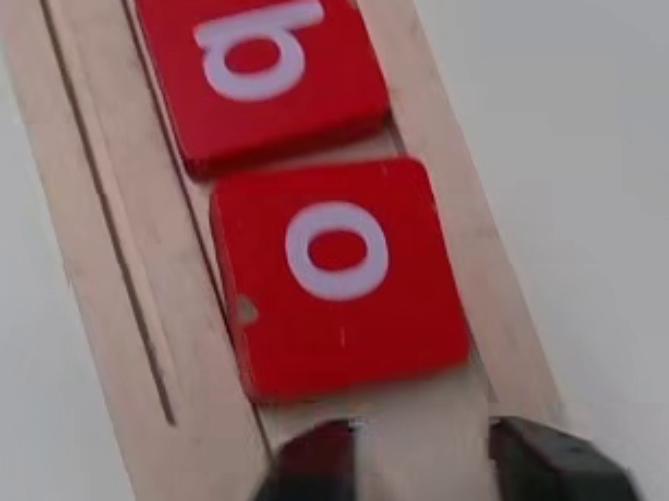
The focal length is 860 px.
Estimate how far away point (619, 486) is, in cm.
7.8
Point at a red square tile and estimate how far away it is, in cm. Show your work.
Position in the image: (269, 72)
Edges: (158, 75), (363, 22)
Size in pixels = sqrt((363 - 158)**2 + (75 - 22)**2) = 212 px
Actual size ~ 3.4 cm
Depth = focal length * actual size / size in pixels = 860 * 3.4 / 212 = 13.8 cm
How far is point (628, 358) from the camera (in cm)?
14.5
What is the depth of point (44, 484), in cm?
13.1
